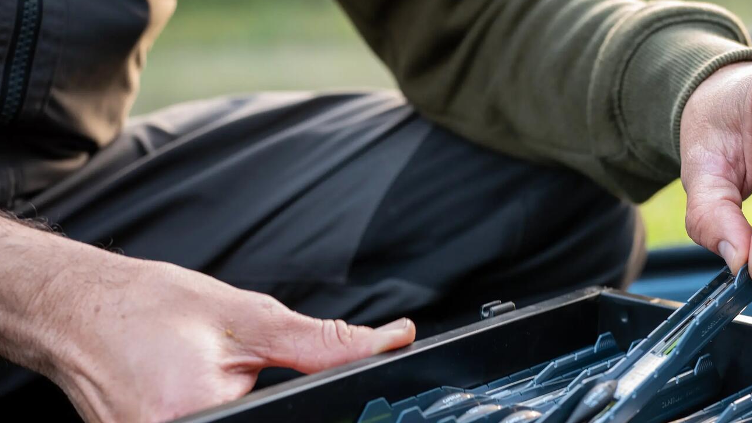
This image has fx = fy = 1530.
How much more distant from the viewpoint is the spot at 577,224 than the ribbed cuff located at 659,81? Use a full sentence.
The spot at 577,224 is more remote from the camera than the ribbed cuff located at 659,81 by 12.4 centimetres.
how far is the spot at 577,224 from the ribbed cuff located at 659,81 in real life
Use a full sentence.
The real-world distance between the ribbed cuff located at 659,81 and the spot at 577,224 is approximately 13.9 centimetres.
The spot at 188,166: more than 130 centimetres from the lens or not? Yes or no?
no
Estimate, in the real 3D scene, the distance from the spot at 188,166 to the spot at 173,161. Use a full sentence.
Taking depth into account, the spot at 188,166 and the spot at 173,161 are 0.8 centimetres apart.
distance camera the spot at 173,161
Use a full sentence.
The spot at 173,161 appears at a camera distance of 77.9 centimetres.
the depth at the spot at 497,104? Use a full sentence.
The z-distance from the camera to the spot at 497,104 is 80.8 centimetres.
